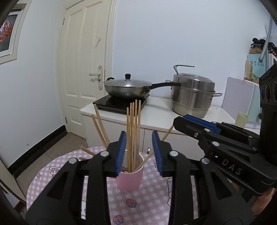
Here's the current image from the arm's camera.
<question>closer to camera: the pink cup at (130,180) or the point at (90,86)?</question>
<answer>The pink cup at (130,180) sits closer.</answer>
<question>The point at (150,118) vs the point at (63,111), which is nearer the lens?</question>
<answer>That's the point at (150,118).</answer>
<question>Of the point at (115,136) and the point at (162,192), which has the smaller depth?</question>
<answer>That would be the point at (162,192).</answer>
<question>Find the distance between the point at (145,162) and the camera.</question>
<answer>I'd say 352 mm.</answer>
